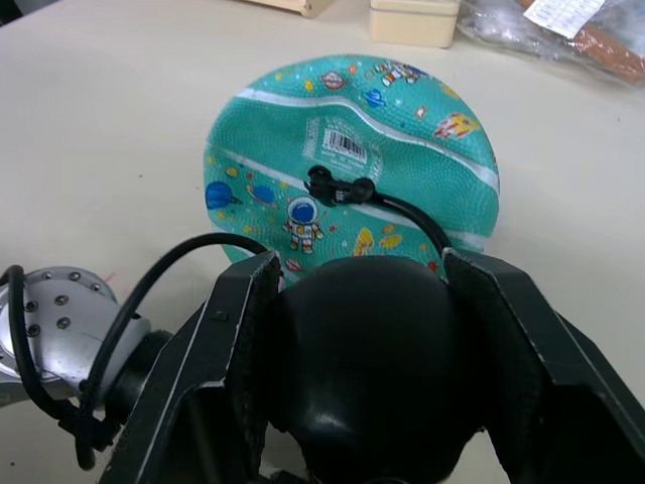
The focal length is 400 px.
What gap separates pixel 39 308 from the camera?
0.184 m

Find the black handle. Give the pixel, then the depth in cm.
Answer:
(368, 353), 6.9 cm

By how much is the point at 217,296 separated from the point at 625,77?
507mm

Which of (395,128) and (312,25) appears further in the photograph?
(312,25)

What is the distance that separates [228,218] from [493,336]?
7.92 inches

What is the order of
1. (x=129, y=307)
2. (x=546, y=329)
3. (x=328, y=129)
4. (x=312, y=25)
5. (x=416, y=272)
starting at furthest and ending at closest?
(x=312, y=25)
(x=328, y=129)
(x=129, y=307)
(x=416, y=272)
(x=546, y=329)

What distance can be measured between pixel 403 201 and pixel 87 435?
18.5cm

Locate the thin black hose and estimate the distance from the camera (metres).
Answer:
[403, 211], 0.211 metres

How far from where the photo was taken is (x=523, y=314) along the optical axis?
6.3 cm

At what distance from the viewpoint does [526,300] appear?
6.5 centimetres

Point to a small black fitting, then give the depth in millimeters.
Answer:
(323, 184), 230 millimeters

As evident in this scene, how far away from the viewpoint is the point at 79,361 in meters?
0.174

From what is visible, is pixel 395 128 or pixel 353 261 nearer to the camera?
pixel 353 261

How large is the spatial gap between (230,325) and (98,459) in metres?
0.228

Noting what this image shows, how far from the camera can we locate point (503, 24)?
0.457 metres

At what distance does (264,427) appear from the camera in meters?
0.073

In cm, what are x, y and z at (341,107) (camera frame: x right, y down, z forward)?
(1.0, -7.2, 21.6)

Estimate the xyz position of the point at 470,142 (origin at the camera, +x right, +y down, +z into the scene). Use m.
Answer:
(0.070, -0.045, 0.185)

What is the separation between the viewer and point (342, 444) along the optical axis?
62 millimetres

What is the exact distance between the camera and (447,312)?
77mm
